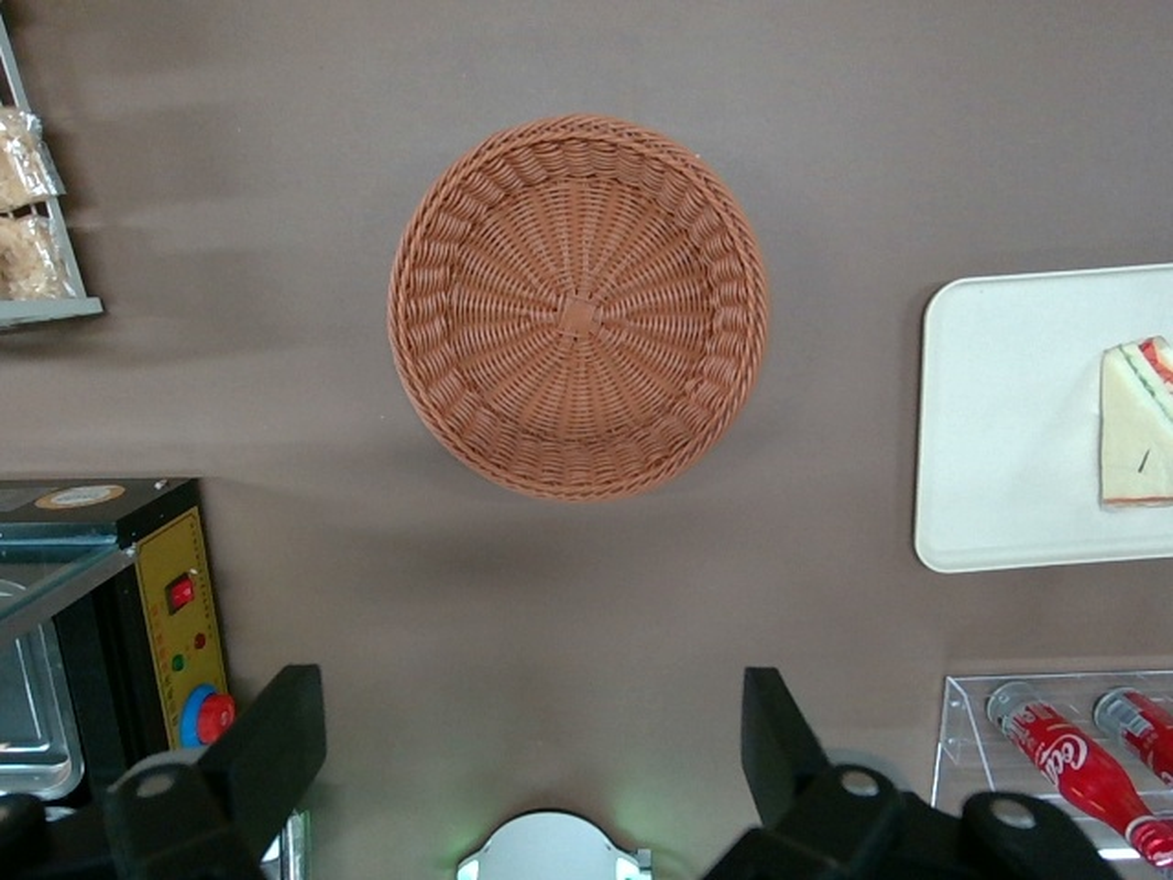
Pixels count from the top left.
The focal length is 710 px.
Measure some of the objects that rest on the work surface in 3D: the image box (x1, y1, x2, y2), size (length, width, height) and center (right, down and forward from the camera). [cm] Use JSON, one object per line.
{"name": "round wicker basket", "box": [389, 116, 768, 500], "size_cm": [28.3, 28.1, 6.0], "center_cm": [-0.7, -9.9, 57.5]}

